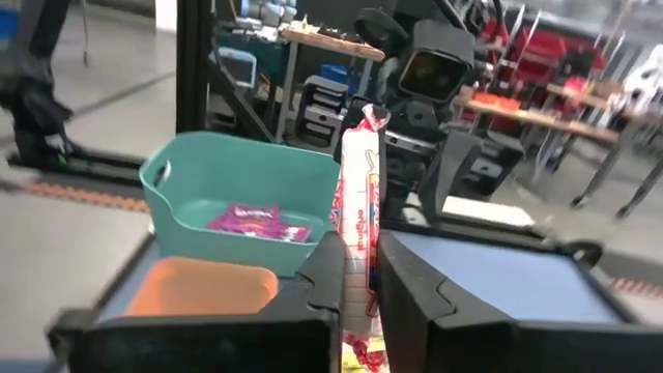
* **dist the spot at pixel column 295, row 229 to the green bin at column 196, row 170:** 179 mm.
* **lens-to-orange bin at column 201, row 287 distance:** 362 mm.
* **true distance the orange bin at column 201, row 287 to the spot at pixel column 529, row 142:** 4093 mm.
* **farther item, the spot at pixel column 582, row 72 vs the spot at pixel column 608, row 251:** The spot at pixel column 582, row 72.
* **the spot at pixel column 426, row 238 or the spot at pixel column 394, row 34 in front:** The spot at pixel column 394, row 34.
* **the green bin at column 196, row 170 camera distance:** 517 mm.
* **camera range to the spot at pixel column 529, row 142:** 3684 mm.
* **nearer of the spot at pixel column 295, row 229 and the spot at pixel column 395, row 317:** The spot at pixel column 395, row 317.
